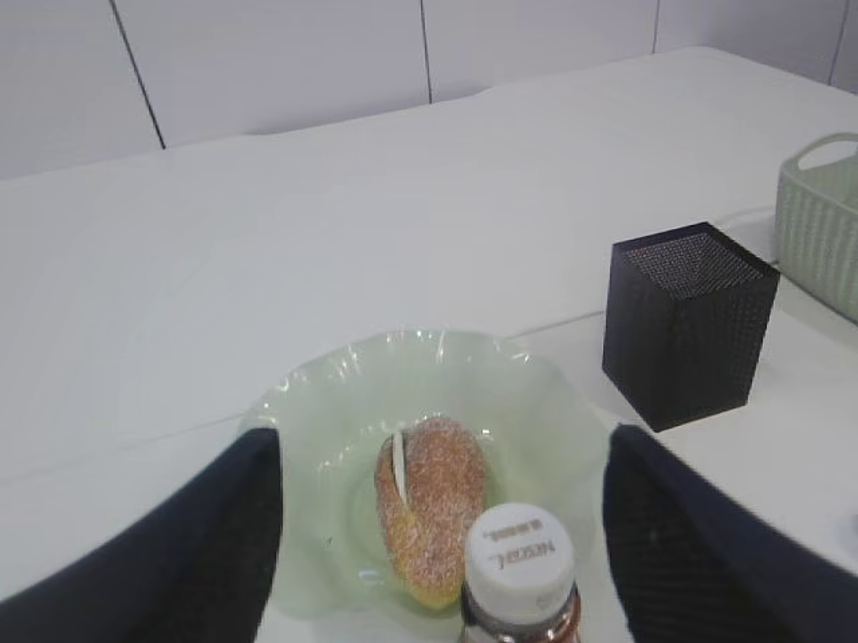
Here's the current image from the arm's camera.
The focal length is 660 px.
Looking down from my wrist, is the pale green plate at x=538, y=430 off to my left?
no
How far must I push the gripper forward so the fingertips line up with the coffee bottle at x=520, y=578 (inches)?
About 1.7 inches.
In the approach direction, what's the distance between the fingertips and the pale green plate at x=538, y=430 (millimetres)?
Looks like 254 millimetres.
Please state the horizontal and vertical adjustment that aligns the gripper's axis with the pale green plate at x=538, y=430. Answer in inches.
Move 2.5 inches right and 6.0 inches down.
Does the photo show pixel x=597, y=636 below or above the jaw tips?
In the photo, pixel x=597, y=636 is below the jaw tips.
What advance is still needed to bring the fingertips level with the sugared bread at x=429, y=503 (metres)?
0.175 metres.
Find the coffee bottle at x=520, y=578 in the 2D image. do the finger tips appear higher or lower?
In the 2D image, the finger tips appear higher than the coffee bottle at x=520, y=578.
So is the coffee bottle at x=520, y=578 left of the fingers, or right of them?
Right for the coffee bottle at x=520, y=578.
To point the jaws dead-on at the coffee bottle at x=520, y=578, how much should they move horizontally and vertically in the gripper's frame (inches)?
The sideways and vertical offset from the gripper's axis to the coffee bottle at x=520, y=578 is 0.9 inches right and 2.6 inches down.
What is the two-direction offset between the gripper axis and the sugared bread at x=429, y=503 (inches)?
The gripper should go 0.1 inches left and 5.7 inches down.
